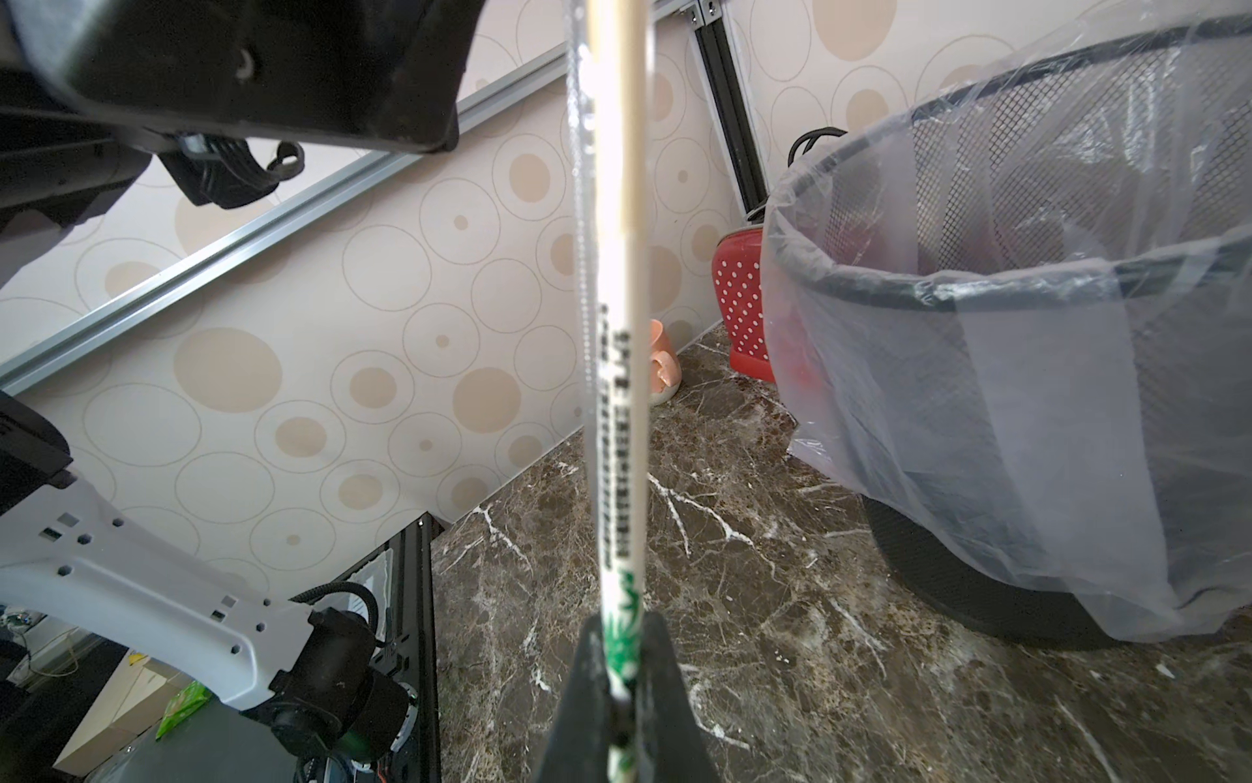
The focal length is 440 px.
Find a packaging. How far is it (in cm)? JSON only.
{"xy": [1006, 289], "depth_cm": 14.5}
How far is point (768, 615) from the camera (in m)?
0.37
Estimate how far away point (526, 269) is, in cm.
65.7
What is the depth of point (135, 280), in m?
0.48
